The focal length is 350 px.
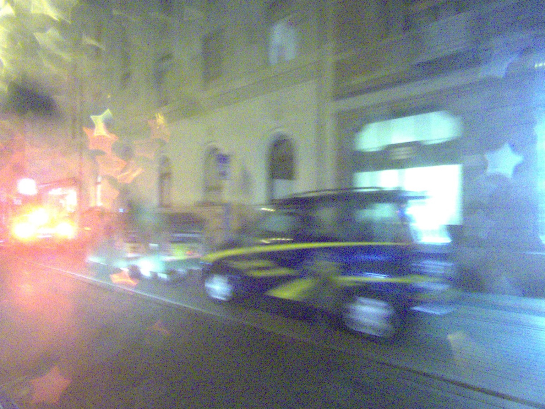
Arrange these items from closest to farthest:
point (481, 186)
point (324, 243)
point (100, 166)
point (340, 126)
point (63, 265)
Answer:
1. point (324, 243)
2. point (481, 186)
3. point (340, 126)
4. point (63, 265)
5. point (100, 166)

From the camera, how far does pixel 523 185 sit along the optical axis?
6108 millimetres

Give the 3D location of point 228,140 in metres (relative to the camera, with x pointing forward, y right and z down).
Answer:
(11.14, -1.39, -1.97)

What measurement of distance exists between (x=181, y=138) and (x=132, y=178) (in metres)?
3.72

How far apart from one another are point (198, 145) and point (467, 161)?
8375 millimetres

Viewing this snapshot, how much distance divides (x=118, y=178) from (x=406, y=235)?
1495cm

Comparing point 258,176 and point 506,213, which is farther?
point 258,176

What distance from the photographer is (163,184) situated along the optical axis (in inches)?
561

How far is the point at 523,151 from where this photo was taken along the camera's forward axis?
611 centimetres

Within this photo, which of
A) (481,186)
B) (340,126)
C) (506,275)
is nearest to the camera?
(506,275)

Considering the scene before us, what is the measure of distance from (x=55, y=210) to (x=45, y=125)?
5.19 meters

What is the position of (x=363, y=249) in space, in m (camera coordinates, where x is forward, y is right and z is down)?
(3.95, 1.01, 0.49)

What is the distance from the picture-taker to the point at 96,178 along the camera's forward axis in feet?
59.8

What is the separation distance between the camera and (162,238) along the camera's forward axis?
7015mm

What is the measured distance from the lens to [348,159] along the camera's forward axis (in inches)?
325

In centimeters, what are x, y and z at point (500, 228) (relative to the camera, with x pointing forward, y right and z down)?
(629, 399, 40)

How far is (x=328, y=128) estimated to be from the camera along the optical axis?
8646 millimetres

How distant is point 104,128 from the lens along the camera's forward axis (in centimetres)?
1705

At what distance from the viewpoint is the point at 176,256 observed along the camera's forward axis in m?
7.29

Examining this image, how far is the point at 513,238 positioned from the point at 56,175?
75.3 ft

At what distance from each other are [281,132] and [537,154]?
230 inches

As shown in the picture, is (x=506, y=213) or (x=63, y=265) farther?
(x=63, y=265)

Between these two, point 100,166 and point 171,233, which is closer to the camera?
point 171,233
